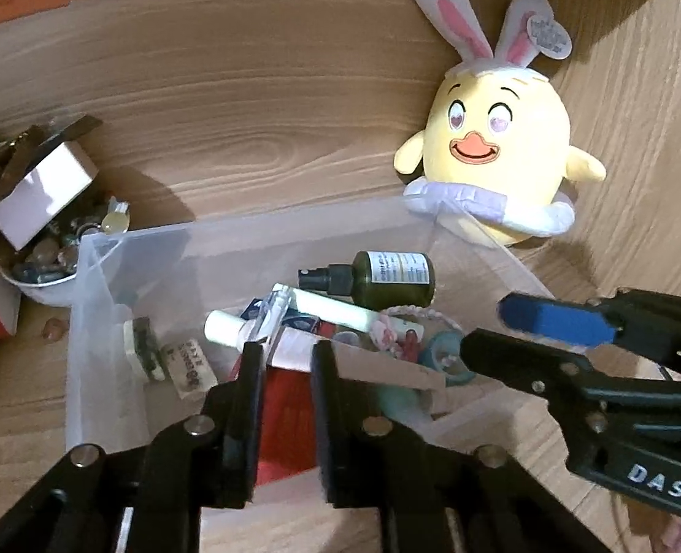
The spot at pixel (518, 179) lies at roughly 28.8 cm from the camera.
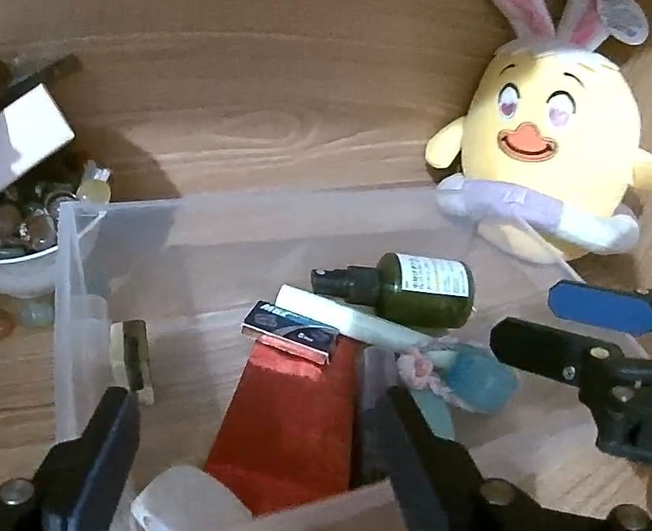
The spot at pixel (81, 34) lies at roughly 24.2 cm from the camera.
